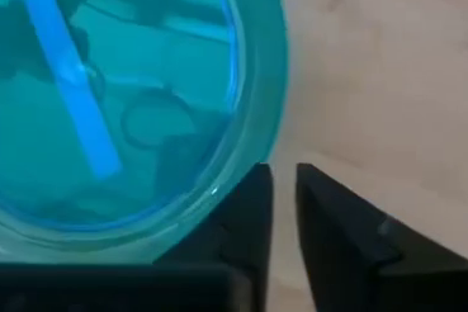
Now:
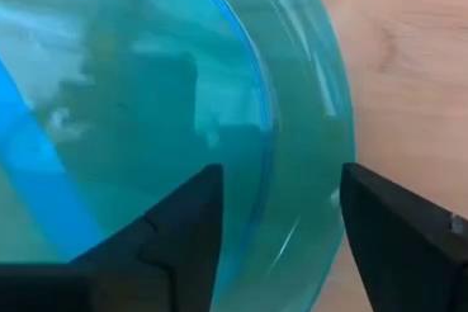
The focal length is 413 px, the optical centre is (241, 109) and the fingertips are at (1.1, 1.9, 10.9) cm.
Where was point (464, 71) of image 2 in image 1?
[393, 17]
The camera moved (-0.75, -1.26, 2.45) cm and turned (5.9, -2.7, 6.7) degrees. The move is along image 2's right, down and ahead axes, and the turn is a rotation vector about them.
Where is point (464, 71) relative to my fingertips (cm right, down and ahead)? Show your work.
Match in image 1: (393, 17)
Lens distortion: small
Without the rotation = (393, 17) rotated by (-5.9, 2.7, -6.7) degrees = (403, 41)
Disparity in x = 403 - 464 = -61 px
Pixels from centre = 403 - 241 = 162 px
Depth = (focal length * move right - pixels from centre * move ahead) / disparity = (413 * (-0.75) - 162 * 2.45) / (-61) = (-309.75 - 396.9) / (-61) = -706.65 / (-61) = 11.6 cm
Right of the camera = (x - centre x) * depth / focal length = (464 - 241) * 11.6 / 413 = 6.3 cm
Down from the camera = (y - centre y) * depth / focal length = (71 - 109) * 11.6 / 413 = -1.1 cm
From the fingertips = (right, down, depth) - fingertips = (6.3, -1.1, 11.6) - (1.1, 1.9, 10.9) = (5.2, -3.0, 0.7) cm
Between the fingers? no
